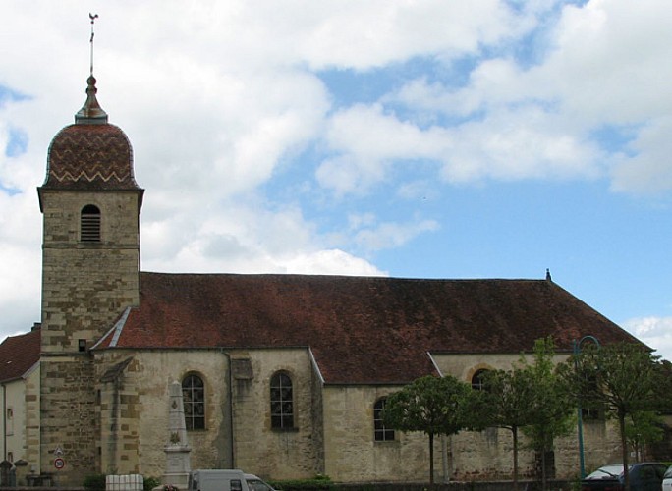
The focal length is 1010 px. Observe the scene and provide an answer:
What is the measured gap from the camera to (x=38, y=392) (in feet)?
135

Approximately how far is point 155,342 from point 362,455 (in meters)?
8.82

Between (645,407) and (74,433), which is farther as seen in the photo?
(74,433)

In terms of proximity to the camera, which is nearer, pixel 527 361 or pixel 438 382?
pixel 438 382

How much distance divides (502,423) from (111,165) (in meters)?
18.6

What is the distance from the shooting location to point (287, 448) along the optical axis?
3825 centimetres

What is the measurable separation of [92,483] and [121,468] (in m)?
2.13

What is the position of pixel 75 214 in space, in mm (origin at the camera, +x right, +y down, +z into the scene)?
(-10205, -1211, 39406)

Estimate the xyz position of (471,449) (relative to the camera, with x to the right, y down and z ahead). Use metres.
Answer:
(5.33, 8.05, 39.75)

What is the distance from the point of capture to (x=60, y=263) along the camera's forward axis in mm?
38906

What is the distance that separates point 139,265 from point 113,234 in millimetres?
1589

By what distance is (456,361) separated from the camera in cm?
4072

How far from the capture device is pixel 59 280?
38.8 meters

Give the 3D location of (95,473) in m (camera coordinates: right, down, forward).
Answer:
(-8.89, 8.45, 37.28)

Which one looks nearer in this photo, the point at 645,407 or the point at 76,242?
the point at 645,407

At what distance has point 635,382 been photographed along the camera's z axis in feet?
93.2

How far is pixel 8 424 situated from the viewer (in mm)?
44625

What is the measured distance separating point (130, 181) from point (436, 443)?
52.0ft

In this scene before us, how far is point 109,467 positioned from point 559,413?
15846mm

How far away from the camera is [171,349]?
37719 millimetres

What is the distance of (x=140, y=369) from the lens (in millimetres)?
37156
